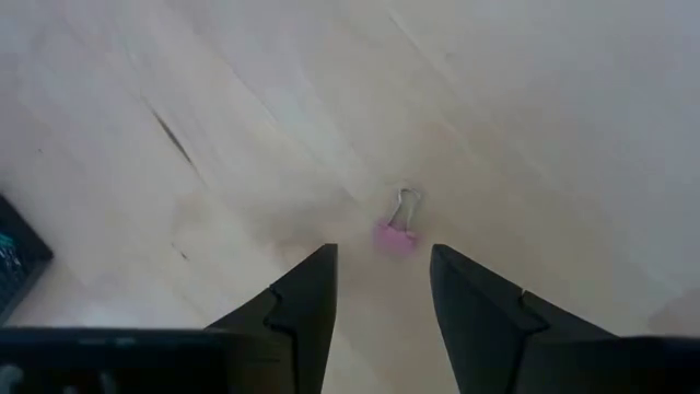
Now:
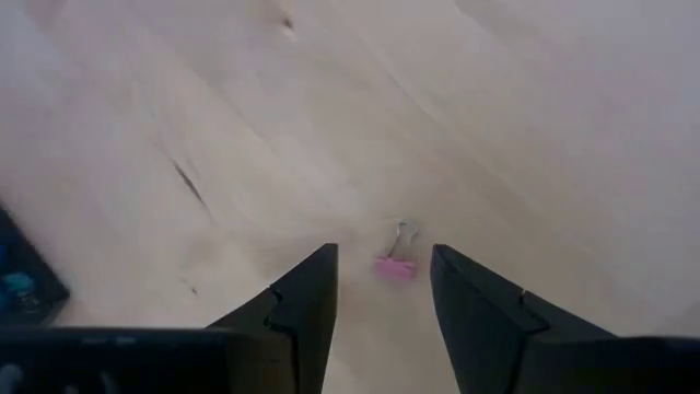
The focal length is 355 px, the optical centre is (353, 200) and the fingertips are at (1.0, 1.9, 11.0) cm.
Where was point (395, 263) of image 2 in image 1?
[396, 232]
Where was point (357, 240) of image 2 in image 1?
[356, 206]
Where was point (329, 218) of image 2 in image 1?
[327, 183]
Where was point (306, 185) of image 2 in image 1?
[303, 147]
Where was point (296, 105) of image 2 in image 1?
[293, 58]
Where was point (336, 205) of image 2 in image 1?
[334, 169]
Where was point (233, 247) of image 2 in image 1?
[224, 212]
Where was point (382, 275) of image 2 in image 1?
[382, 244]
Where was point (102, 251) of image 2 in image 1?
[83, 210]
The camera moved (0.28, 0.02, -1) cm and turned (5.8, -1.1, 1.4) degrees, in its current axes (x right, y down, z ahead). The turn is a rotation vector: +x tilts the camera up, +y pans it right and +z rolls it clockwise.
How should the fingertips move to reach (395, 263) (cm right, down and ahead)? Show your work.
Same point in image 1: (396, 232)
Lens distortion: small
With the camera's turn undone = (396, 232) rotated by (-5.8, 1.1, -1.4) degrees = (405, 268)
Parallax in x = 405 - 395 = 10 px
Pixels from centre = 405 - 353 = 52 px
Depth = (focal length * move right - pixels from centre * move ahead) / parallax = (355 * 0.28 - 52 * (-1)) / 10 = (99.4 - (-52)) / 10 = 151.4 / 10 = 15.1 cm
Right of the camera = (x - centre x) * depth / focal length = (395 - 353) * 15.1 / 355 = 1.8 cm
Down from the camera = (y - centre y) * depth / focal length = (263 - 200) * 15.1 / 355 = 2.7 cm
Offset = (right, down, depth) - fingertips = (1.8, 2.7, 15.1) - (1.0, 1.9, 11.0) = (0.8, 0.8, 4.1) cm
Between the fingers? no
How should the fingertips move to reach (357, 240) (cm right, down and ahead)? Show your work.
Same point in image 1: (356, 206)
Lens distortion: small
With the camera's turn undone = (356, 206) rotated by (-5.8, 1.1, -1.4) degrees = (363, 242)
Parallax in x = 363 - 357 = 6 px, too small to triangulate
Estimated depth ~ 15.7 cm
Right of the camera = (x - centre x) * depth / focal length = (357 - 353) * 15.7 / 355 = 0.2 cm
Down from the camera = (y - centre y) * depth / focal length = (240 - 200) * 15.7 / 355 = 1.8 cm
Offset = (right, down, depth) - fingertips = (0.2, 1.8, 15.7) - (1.0, 1.9, 11.0) = (-0.8, -0.1, 4.7) cm
Between the fingers? no
